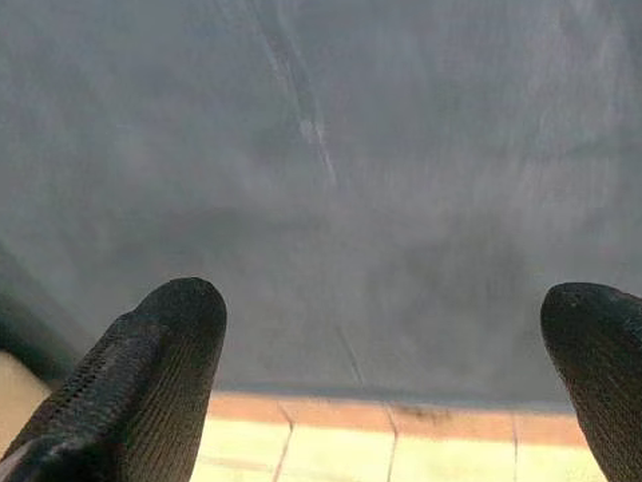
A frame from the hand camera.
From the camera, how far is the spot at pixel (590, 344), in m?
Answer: Maybe 0.083 meters.
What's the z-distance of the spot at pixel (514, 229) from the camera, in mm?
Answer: The camera is 518 millimeters from the spot at pixel (514, 229).
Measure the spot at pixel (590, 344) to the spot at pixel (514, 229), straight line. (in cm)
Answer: roughly 45.9 centimeters
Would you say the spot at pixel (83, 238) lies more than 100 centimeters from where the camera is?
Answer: no
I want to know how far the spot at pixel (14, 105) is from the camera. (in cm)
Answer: Roughly 58.0 centimeters from the viewpoint.
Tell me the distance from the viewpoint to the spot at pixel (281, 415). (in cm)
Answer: About 90.2 centimeters.
